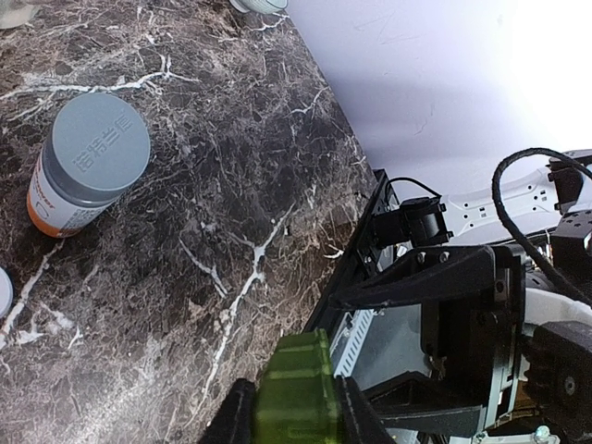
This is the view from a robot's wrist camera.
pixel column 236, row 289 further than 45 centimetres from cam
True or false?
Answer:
false
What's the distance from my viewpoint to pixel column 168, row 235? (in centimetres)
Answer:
Looks like 26.1 centimetres.
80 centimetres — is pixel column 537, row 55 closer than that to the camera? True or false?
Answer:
true
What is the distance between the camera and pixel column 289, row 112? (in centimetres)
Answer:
About 46.2 centimetres.
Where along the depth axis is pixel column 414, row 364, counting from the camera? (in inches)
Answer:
Close to 25.2 inches.
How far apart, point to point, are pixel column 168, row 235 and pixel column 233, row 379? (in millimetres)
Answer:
About 147 millimetres apart.
